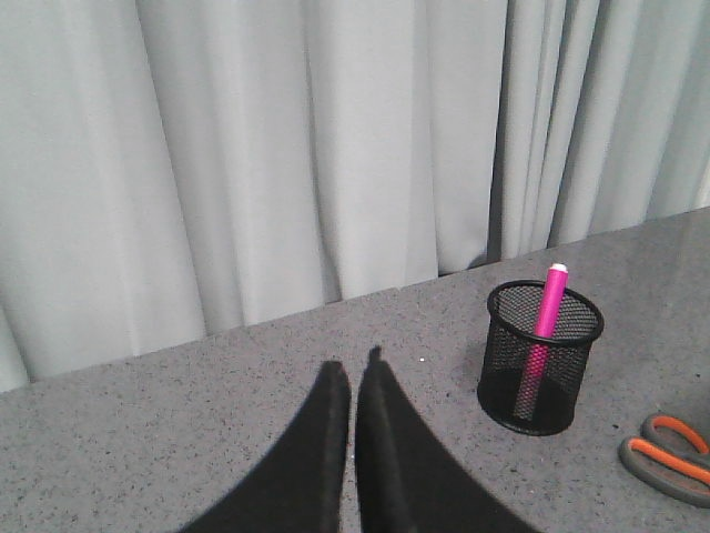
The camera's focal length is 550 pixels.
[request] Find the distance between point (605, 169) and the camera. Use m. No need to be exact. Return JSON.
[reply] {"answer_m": 0.77}
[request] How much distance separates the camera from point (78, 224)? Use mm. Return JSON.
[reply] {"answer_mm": 476}
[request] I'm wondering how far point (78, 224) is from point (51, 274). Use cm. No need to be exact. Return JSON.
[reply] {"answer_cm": 6}
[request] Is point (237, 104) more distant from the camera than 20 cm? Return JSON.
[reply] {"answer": true}
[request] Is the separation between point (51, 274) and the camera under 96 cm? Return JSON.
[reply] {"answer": true}
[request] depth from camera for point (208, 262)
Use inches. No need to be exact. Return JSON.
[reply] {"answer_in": 22}
